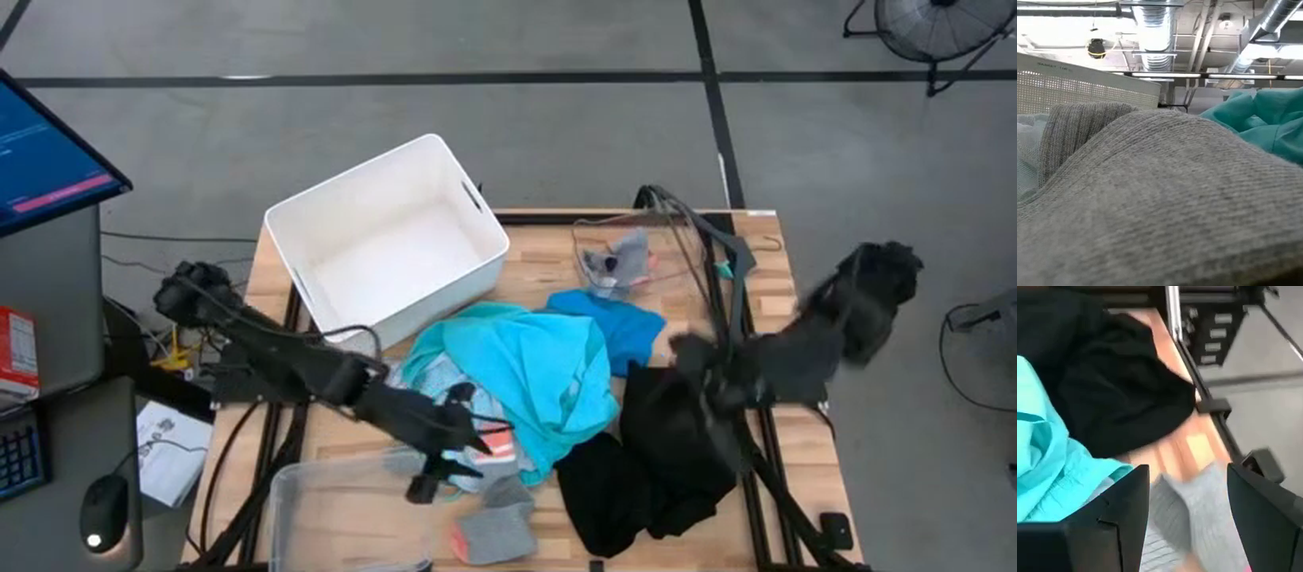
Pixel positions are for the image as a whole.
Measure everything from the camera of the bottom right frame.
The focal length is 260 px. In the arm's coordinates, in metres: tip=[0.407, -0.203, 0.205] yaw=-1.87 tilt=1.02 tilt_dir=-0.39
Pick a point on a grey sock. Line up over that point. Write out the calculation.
Grey sock: pixel (1193, 518)
Where the gripper would land: (1155, 556)
Offset right in the image ≈ 0.042 m
Offset up in the image ≈ 0.046 m
Image right, in the arm's axes = (cos(yaw), sin(yaw)) = (cos(-1.87), sin(-1.87)) = (-0.295, -0.956)
Image up, in the arm's axes = (-sin(yaw), cos(yaw)) = (0.956, -0.295)
Move = offset right × image right + offset up × image up = 0.042 × (-0.295, -0.956) + 0.046 × (0.956, -0.295) = (0.032, -0.054) m
New position = tip + move = (0.407, -0.203) + (0.032, -0.054) = (0.439, -0.257) m
Distance to move = √(0.032² + (-0.054)²) = 0.063 m
Lined up before moving (within 0.02 m)? 0.063 ≥ 0.02, so no
